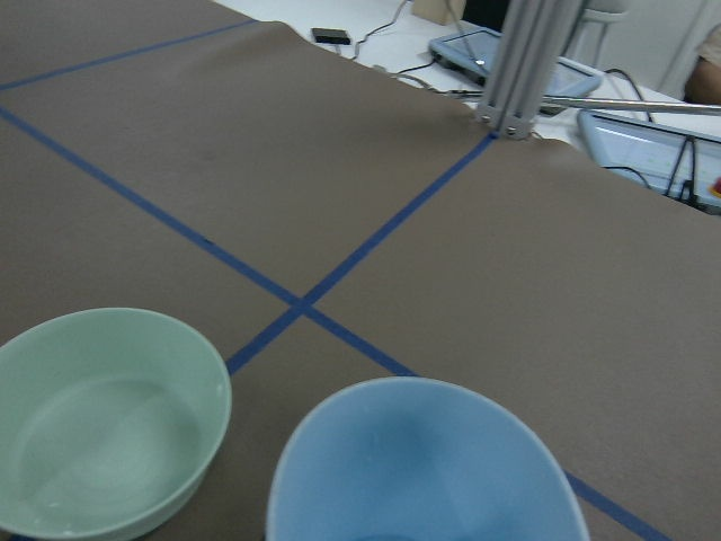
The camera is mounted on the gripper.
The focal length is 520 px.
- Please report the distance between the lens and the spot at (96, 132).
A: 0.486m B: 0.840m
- A
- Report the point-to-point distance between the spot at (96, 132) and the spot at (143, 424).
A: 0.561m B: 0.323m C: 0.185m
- B
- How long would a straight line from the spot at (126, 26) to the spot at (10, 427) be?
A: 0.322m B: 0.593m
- B
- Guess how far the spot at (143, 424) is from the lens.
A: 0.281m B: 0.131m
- A
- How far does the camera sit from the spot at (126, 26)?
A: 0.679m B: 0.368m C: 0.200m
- A
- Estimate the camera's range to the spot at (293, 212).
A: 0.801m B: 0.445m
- B
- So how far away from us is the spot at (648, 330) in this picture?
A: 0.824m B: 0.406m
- B
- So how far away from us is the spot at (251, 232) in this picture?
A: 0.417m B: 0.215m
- A
